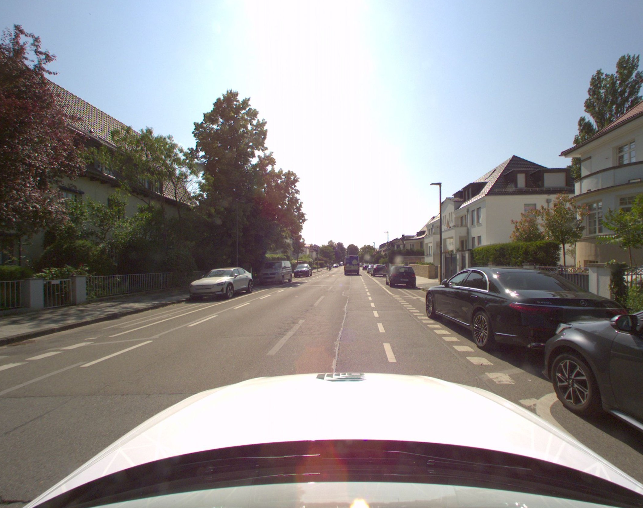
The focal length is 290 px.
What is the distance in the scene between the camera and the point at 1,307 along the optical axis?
9.86 meters

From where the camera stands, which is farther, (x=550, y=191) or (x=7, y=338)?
(x=550, y=191)

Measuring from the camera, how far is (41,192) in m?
9.22

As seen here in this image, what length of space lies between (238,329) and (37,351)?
3573 millimetres

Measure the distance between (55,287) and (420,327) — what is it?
14.7 metres

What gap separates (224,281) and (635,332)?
1366cm

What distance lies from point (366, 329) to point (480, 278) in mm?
2663

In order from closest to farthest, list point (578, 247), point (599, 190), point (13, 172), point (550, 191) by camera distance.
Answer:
point (13, 172) < point (599, 190) < point (578, 247) < point (550, 191)

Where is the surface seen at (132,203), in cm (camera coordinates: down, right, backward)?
(-376, -1431, -2320)

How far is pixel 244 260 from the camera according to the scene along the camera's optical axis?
30.0 meters

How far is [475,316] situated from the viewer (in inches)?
214

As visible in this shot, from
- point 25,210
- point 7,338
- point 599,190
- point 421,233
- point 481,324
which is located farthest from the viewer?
point 421,233

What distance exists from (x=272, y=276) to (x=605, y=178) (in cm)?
2104

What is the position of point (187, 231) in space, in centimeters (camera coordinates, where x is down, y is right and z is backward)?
(-147, -877, -1980)

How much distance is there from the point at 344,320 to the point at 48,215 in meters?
10.2

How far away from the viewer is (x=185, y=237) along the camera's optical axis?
2179 centimetres

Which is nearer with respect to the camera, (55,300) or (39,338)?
(39,338)

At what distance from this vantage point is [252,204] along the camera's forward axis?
85.7 ft

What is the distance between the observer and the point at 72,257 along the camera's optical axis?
14144 millimetres

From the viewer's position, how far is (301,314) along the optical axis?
8.96 metres

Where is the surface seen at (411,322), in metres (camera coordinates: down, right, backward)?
(1.73, 2.31, -7.39)

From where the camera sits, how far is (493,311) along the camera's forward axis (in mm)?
4800

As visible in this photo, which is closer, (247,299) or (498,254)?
(247,299)
